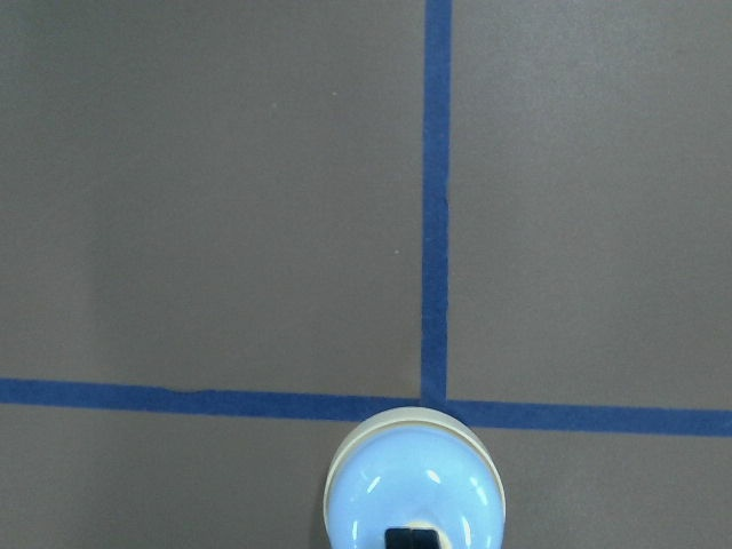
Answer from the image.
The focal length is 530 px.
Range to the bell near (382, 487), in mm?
164 millimetres.
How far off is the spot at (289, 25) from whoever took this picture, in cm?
19.6 centimetres.
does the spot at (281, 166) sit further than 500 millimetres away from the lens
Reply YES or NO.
NO.
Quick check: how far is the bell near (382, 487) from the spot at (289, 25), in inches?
6.5 inches.
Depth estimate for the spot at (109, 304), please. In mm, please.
200 millimetres.
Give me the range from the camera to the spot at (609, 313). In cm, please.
19.2 centimetres.
